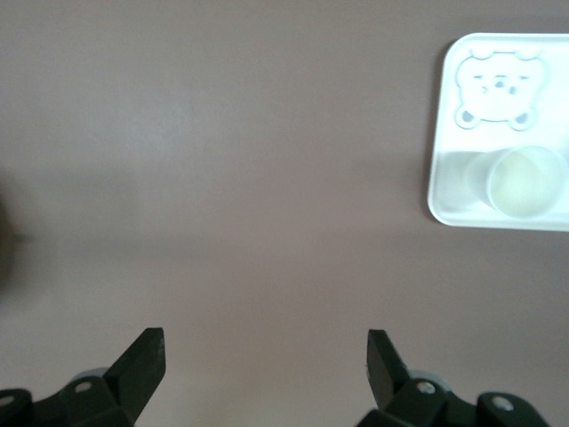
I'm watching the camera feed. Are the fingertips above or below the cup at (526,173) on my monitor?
The fingertips appear below the cup at (526,173) in the photo.
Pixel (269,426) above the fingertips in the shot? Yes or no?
No.
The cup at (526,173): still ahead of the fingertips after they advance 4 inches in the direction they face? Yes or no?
Yes.
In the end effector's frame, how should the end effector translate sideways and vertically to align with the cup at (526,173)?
Shift 28.0 centimetres to the right and 9.1 centimetres up.
